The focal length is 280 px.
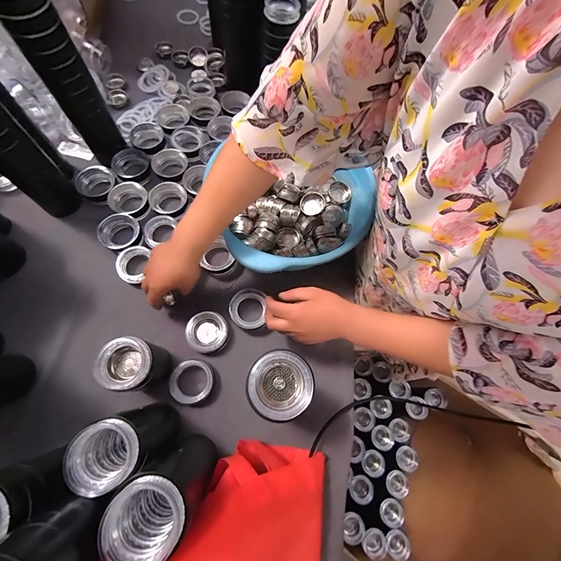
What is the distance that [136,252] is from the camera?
0.493 meters

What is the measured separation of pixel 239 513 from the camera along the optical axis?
28.7 cm

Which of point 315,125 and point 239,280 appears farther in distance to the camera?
point 239,280

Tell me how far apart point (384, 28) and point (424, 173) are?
10.6 centimetres

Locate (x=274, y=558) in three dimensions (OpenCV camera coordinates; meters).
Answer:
(-0.006, 0.303, 0.305)

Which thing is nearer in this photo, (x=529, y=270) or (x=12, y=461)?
(x=529, y=270)

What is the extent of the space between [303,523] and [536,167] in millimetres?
434

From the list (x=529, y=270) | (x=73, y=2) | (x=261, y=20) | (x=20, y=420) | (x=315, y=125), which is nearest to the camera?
(x=529, y=270)

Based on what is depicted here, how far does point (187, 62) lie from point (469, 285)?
0.800m

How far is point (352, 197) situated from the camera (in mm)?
522

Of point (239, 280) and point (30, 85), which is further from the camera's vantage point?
point (30, 85)

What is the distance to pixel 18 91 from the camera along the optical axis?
545 mm

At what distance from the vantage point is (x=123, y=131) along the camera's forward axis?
0.601m

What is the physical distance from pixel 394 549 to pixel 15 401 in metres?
0.910

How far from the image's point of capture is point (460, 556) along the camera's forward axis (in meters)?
0.863

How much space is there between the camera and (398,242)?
29.3 centimetres

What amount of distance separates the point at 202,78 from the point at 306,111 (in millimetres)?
541

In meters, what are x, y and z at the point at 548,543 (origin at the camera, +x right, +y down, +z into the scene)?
(0.695, 0.683, 0.724)

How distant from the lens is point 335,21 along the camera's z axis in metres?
0.212

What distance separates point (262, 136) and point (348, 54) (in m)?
0.109

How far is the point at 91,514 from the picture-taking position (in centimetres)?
24.7

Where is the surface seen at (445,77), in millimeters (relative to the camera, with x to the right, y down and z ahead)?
(114, -140, 192)

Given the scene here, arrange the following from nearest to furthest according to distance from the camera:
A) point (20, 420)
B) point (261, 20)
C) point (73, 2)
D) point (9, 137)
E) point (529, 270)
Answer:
point (529, 270), point (9, 137), point (20, 420), point (261, 20), point (73, 2)
